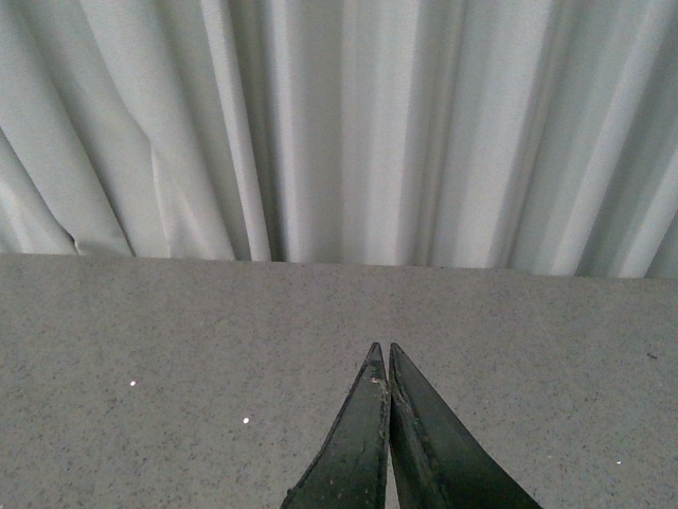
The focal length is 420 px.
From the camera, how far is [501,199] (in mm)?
558

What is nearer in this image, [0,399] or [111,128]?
[0,399]

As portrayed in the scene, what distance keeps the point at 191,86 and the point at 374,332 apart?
0.370 meters

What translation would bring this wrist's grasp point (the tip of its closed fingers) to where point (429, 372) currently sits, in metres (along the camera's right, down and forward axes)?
(0.088, 0.098, 0.348)

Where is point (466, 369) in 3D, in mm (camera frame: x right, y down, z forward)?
(136, 118, 451)

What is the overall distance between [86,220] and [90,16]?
267 millimetres

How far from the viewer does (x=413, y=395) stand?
0.259ft

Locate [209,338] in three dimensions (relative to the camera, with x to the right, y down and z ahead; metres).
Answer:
(-0.152, 0.092, 0.490)

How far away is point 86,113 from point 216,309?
0.997 ft

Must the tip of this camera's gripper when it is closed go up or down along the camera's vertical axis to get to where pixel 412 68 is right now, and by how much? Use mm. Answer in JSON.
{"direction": "up", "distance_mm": 237}

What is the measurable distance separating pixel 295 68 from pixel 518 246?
1.372 ft

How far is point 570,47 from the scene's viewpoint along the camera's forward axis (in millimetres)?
491

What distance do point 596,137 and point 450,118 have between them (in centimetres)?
17.6

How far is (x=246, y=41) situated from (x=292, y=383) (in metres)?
0.390

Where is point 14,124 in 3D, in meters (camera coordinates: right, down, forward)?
(-0.382, -0.158, 0.490)

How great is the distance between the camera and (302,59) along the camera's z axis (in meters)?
0.479

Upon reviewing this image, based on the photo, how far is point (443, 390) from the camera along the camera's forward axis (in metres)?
0.428

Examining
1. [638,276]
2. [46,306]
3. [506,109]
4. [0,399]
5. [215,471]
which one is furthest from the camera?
[638,276]

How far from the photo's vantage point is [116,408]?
407 mm

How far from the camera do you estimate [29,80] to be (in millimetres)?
472

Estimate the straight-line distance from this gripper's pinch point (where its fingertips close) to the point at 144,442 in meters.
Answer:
0.361

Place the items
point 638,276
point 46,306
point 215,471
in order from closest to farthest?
point 215,471 < point 46,306 < point 638,276

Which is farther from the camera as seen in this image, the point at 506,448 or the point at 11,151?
the point at 11,151

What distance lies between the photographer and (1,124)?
492mm

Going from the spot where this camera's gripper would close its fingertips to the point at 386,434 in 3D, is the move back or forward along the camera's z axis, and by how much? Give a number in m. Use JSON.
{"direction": "back", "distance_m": 0.022}

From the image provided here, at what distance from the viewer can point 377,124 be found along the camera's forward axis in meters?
0.533

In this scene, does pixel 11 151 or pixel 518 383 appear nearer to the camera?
pixel 518 383
